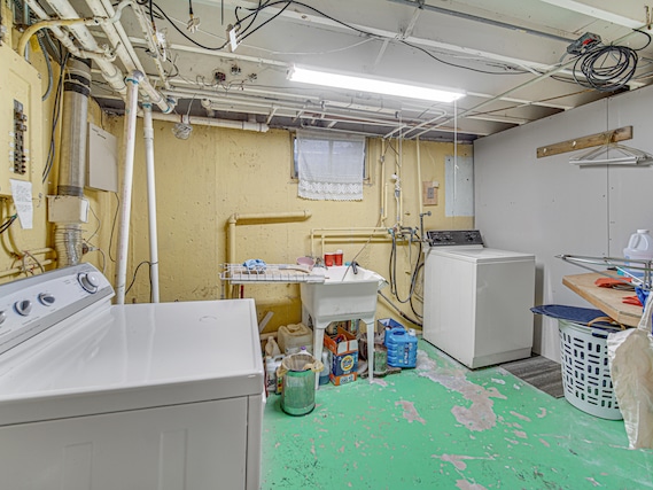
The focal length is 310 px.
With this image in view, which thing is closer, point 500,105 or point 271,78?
point 271,78

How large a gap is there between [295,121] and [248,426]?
2813 mm

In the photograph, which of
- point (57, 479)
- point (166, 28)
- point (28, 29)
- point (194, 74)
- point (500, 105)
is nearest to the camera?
point (57, 479)

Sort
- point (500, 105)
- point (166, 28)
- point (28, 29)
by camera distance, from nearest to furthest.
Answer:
point (28, 29), point (166, 28), point (500, 105)

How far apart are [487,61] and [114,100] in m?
2.84

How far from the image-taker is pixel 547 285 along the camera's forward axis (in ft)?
9.75

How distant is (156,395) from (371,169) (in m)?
3.04

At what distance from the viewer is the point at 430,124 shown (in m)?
3.20

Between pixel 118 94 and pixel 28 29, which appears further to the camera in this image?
pixel 118 94

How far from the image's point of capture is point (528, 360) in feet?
9.70

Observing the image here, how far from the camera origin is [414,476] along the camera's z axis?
5.42 ft

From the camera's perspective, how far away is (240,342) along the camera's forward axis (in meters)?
1.10

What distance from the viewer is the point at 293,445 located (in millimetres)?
1873

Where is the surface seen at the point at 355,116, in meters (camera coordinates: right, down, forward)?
(0.25, -1.16, 2.83)

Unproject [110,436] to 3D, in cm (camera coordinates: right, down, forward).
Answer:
(-53, 47, 76)

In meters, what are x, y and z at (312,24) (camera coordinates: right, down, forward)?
(-0.08, -1.21, 1.73)

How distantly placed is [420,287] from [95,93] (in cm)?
347

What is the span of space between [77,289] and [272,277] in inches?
50.9

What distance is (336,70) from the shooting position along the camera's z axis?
70.9 inches

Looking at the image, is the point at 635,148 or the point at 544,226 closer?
the point at 635,148

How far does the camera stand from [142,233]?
2799mm

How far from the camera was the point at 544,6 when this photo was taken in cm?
163

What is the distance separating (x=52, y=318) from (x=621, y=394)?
217 cm
